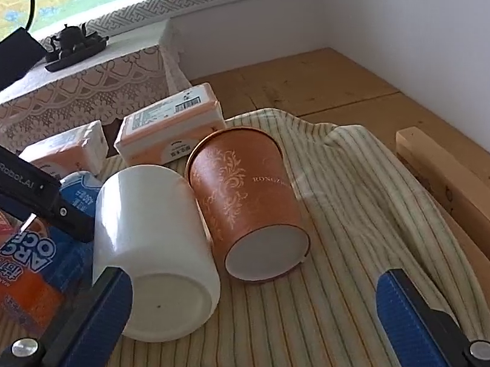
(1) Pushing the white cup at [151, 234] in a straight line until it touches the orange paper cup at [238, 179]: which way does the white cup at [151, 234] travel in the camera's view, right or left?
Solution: right
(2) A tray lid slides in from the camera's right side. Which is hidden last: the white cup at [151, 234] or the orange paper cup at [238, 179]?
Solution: the white cup
